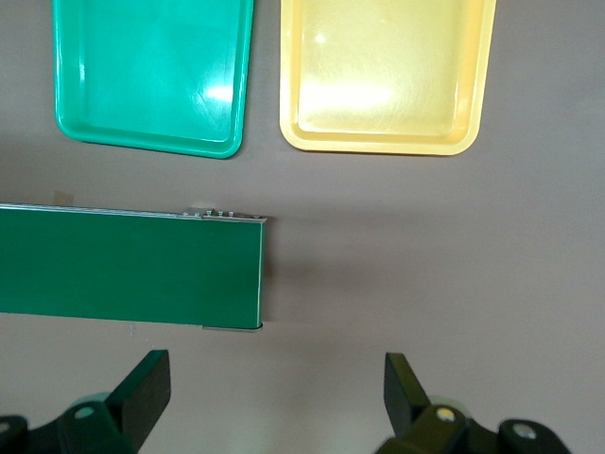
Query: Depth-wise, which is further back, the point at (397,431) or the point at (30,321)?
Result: Of the point at (397,431) and the point at (30,321), the one farther from the camera is the point at (30,321).
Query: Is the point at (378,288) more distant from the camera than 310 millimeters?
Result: yes
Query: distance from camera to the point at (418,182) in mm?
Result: The distance from the camera to the point at (418,182) is 523 millimeters.
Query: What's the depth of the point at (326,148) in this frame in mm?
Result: Along the camera's viewing axis, the point at (326,148) is 498 millimeters out.
